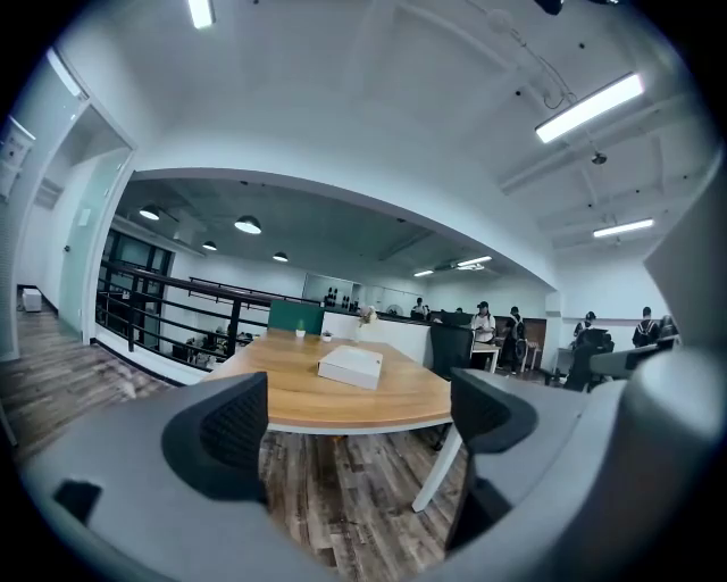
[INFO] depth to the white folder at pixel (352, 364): 2.2 ft.
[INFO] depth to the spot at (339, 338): 4.5 ft.
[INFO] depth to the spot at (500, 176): 7.2 ft.
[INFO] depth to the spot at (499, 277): 15.2 ft.
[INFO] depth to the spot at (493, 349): 7.2 ft.
